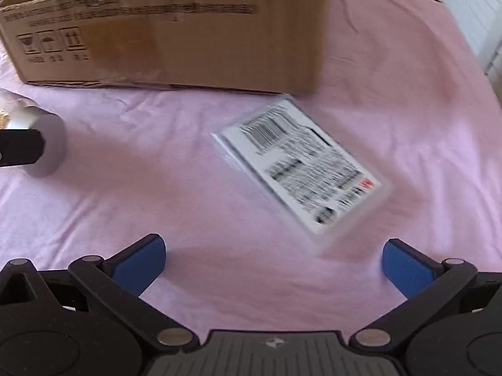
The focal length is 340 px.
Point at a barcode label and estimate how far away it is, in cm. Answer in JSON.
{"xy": [302, 171], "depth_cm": 16.7}
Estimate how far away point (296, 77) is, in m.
0.188
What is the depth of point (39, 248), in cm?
14.4
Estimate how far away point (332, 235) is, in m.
0.155
